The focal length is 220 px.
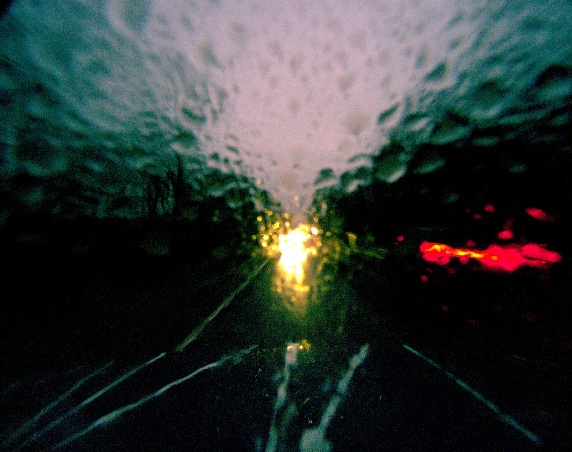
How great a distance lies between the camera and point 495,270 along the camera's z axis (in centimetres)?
285

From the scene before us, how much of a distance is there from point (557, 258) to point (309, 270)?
774cm

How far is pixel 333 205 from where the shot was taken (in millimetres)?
76520

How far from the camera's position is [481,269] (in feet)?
10.1

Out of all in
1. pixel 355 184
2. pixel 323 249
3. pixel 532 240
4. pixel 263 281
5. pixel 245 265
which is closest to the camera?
pixel 532 240

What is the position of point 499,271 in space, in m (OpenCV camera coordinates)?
(2.88, 0.61, 2.80)

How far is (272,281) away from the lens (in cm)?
763

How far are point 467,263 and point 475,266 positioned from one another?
111 mm

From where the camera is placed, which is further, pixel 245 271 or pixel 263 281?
pixel 245 271

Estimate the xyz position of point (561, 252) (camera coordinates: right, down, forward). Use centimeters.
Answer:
(298, 29, 223)

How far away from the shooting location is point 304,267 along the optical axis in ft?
33.9

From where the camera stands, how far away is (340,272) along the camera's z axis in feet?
29.1

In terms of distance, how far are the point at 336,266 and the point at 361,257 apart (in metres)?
4.89

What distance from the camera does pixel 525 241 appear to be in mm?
2696

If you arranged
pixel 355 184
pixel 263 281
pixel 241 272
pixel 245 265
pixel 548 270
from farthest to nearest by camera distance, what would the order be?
1. pixel 355 184
2. pixel 245 265
3. pixel 241 272
4. pixel 263 281
5. pixel 548 270

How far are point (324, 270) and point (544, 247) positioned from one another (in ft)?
24.0

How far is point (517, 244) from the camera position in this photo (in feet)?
8.98

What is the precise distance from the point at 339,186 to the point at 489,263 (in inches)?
2414

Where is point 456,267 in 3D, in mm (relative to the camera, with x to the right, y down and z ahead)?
(2884, 702, 3532)

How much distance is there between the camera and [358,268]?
9.81 meters

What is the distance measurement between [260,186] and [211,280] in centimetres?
3552

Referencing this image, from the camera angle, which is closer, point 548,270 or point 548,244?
point 548,270

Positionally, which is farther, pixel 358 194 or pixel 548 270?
pixel 358 194
